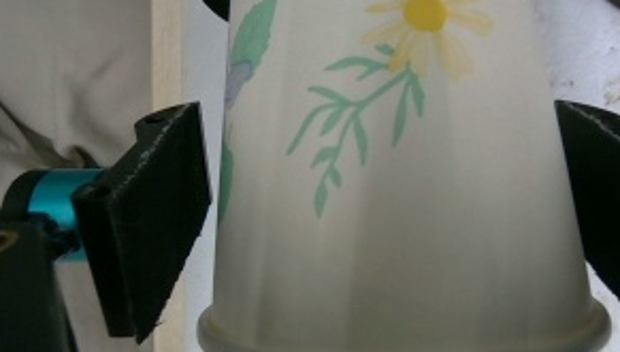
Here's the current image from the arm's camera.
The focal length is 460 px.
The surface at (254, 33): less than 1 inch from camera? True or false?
false
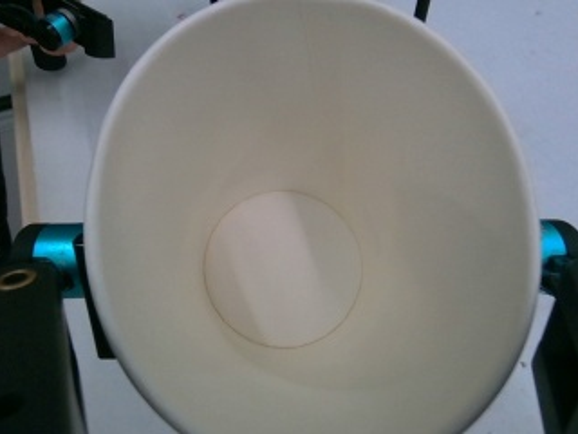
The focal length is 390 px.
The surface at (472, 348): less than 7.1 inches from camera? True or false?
true
